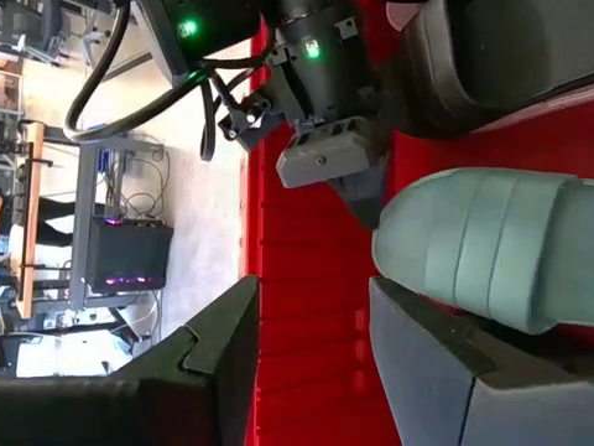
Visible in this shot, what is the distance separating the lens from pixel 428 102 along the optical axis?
327mm

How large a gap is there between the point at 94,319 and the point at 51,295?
0.505m

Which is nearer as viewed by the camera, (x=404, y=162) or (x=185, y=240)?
(x=404, y=162)

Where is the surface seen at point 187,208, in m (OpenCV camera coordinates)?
(-0.796, -0.103, 2.885)

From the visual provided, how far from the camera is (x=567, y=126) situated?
34.7 centimetres

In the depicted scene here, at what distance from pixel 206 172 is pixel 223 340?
2.756 m

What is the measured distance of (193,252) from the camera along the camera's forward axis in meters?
2.800

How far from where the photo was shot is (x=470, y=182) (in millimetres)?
285

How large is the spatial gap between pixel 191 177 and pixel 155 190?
55.4cm

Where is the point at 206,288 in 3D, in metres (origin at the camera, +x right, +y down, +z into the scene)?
(-0.612, 0.436, 2.669)

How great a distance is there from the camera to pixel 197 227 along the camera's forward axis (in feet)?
9.137

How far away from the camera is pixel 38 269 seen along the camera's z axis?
9.185ft

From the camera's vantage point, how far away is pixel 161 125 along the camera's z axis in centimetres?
327.7

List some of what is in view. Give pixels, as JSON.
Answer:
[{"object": "sage green slide", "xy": [516, 254]}]

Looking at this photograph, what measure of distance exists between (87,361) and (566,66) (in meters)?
3.924

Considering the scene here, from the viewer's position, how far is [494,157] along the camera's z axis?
392 mm

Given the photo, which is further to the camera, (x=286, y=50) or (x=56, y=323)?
(x=56, y=323)

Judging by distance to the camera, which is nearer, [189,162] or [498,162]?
[498,162]
